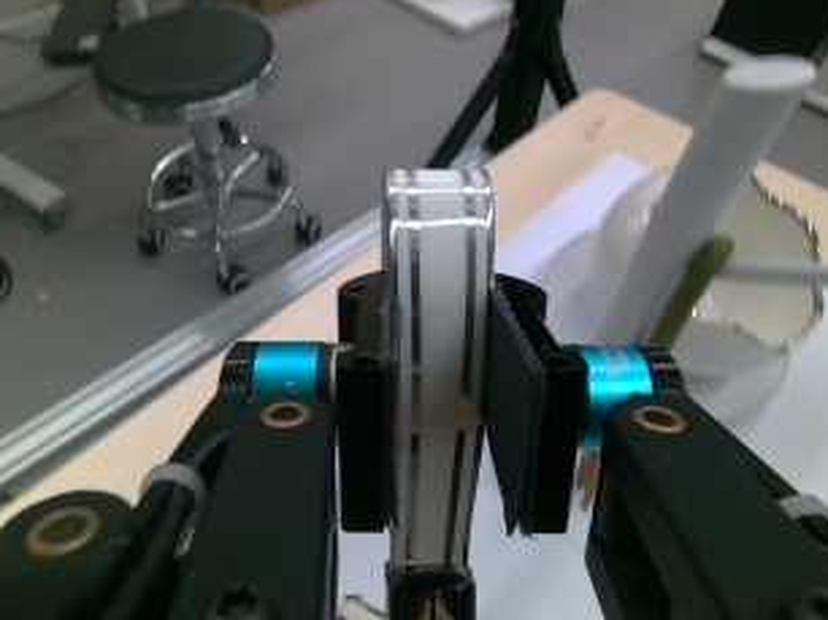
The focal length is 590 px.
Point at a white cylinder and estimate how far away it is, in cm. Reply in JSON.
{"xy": [764, 85], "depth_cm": 14.8}
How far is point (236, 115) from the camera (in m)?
1.642
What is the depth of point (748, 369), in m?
0.337
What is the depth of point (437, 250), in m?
0.086
